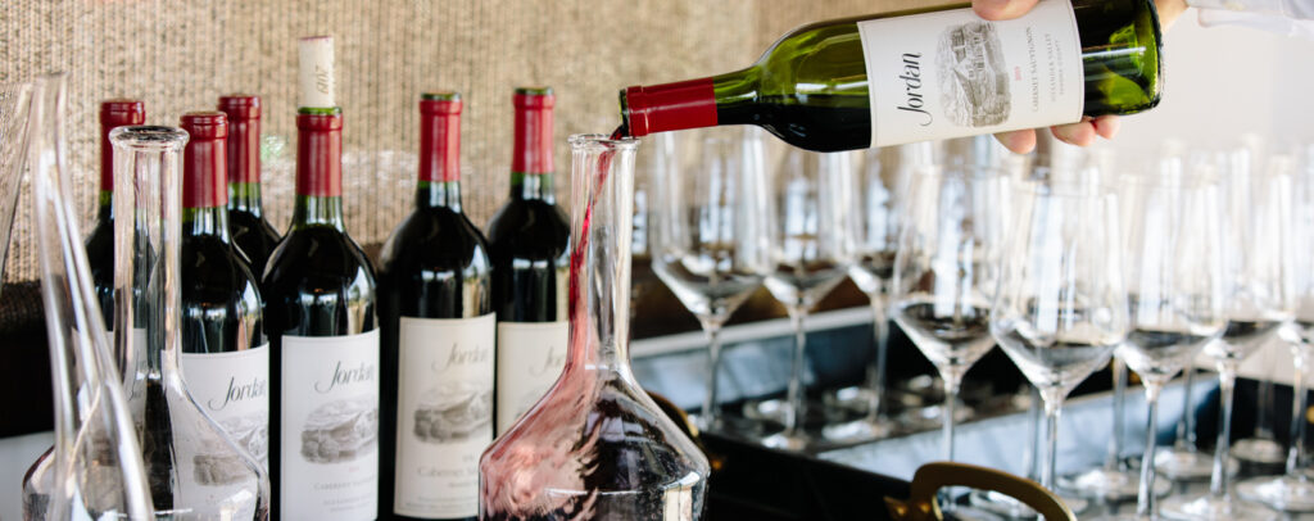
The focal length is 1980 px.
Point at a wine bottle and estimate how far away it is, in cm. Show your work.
Location: (221, 299)
Edges: (195, 112), (255, 460)
Size in pixels = √((255 − 195)² + (460 − 112)²) = 353 px
Real size ≈ 21.7 cm
Depth = focal length × real size / size in pixels = 1980 × 21.7 / 353 = 121.7 cm
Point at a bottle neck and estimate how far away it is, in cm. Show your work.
Location: (692, 103)
Edges: (621, 113), (759, 94)
Size in pixels = √((759 − 621)² + (113 − 94)²) = 139 px
Real size ≈ 8.6 cm
Depth = focal length × real size / size in pixels = 1980 × 8.6 / 139 = 122.5 cm
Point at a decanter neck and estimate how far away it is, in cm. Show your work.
Location: (599, 254)
Edges: (599, 136), (599, 370)
Size in pixels = 370 − 136 = 234 px
Real size ≈ 13.7 cm
Depth = focal length × real size / size in pixels = 1980 × 13.7 / 234 = 115.9 cm
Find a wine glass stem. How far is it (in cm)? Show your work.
Location: (797, 371)
Edges: (792, 434), (801, 306)
Size in pixels = √((801 − 792)² + (434 − 306)²) = 128 px
Real size ≈ 11.7 cm
Depth = focal length × real size / size in pixels = 1980 × 11.7 / 128 = 181.0 cm
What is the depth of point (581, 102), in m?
1.809
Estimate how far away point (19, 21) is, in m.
1.350
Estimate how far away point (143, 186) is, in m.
1.067
